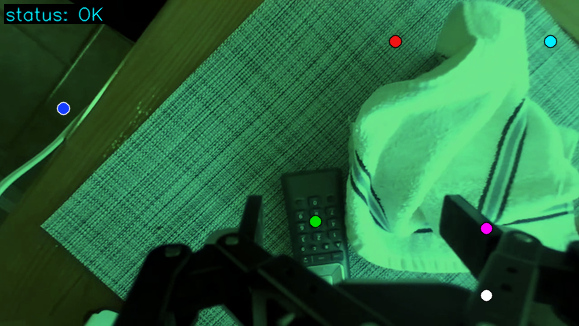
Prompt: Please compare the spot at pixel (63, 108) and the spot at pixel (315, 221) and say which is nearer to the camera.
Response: the spot at pixel (315, 221)

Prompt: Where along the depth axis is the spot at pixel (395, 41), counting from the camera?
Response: roughly 28.8 centimeters

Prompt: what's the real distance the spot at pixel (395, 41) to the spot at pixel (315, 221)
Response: roughly 16.9 centimeters

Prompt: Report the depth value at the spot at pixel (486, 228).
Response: roughly 12.7 centimeters

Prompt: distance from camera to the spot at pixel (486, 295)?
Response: roughly 8.0 centimeters

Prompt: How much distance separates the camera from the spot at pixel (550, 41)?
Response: roughly 28.8 centimeters

